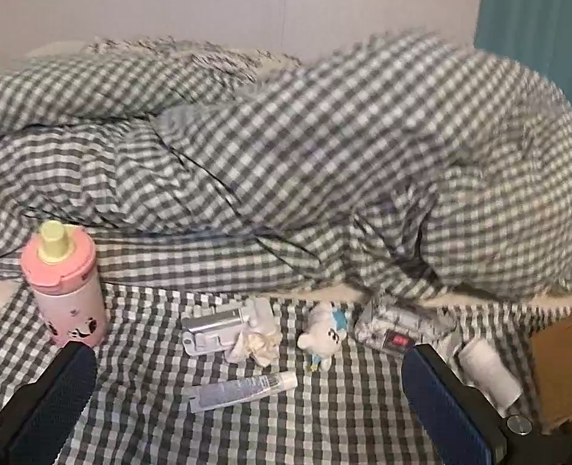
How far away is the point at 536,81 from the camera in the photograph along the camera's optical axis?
46.6cm

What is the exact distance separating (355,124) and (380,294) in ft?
0.668

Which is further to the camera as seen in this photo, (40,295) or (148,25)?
(148,25)

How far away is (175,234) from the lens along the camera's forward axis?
1.484ft

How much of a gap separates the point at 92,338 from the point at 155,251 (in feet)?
0.448

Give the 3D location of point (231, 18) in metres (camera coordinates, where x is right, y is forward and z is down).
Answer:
(-0.160, 1.060, -0.698)

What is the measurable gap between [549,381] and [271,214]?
379mm

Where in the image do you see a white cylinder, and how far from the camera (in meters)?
(490, 370), 0.380 meters

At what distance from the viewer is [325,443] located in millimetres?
330

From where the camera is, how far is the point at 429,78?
0.375 meters

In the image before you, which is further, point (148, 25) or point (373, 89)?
point (148, 25)

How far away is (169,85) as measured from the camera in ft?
1.655

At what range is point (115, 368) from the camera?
0.370 metres

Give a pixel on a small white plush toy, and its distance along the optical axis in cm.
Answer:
(323, 332), 40.1 cm

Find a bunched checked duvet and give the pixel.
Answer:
(263, 165)

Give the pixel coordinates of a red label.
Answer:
[398,337]

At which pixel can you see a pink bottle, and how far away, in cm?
[65,285], 31.8 cm

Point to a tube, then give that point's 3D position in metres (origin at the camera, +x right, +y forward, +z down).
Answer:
(242, 389), at (-0.044, 0.367, 0.166)

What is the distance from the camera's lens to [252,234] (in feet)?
1.499

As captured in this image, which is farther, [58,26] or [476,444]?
[58,26]

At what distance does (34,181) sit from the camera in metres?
0.404

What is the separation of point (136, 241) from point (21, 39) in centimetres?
120.8

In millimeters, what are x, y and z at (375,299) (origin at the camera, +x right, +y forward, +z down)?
(111, 443, 82)
